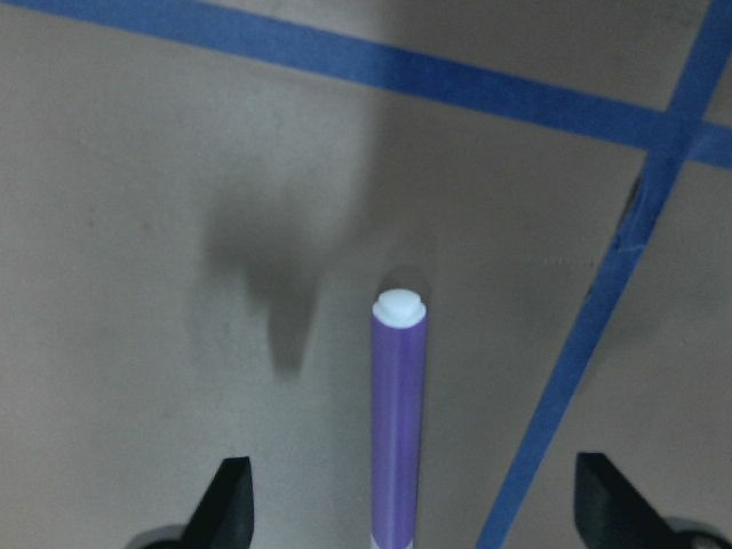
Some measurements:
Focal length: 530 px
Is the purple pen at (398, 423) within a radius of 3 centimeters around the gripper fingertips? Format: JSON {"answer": true}
